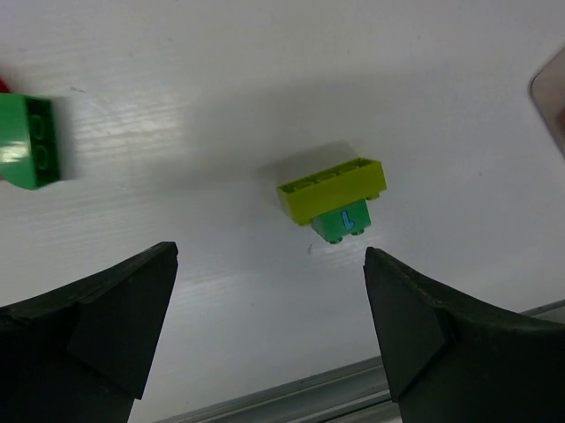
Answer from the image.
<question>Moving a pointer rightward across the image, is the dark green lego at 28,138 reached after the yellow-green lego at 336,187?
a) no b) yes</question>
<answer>a</answer>
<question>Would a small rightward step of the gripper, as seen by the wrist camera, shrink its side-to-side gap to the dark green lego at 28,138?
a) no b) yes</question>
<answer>a</answer>
